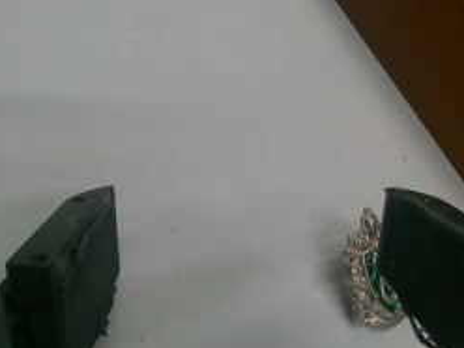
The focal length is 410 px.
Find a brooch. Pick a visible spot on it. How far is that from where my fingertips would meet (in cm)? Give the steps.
Where the fingertips would meet: pixel (244, 215), depth ≈ 11.2 cm
Brooch: pixel (367, 279), depth ≈ 13.2 cm
Forward = object depth − fingertip depth = 13.2 − 11.2 = 2.0 cm
Right of the fingertips ≈ 4.2 cm
Down from the fingertips ≈ 2.1 cm
Straight-line distance = √(forward² + right² + down²) = √(2.0² + 4.2² + 2.1²) = 5.1 cm
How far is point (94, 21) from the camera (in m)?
0.158
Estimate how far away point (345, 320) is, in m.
0.131
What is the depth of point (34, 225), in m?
0.106
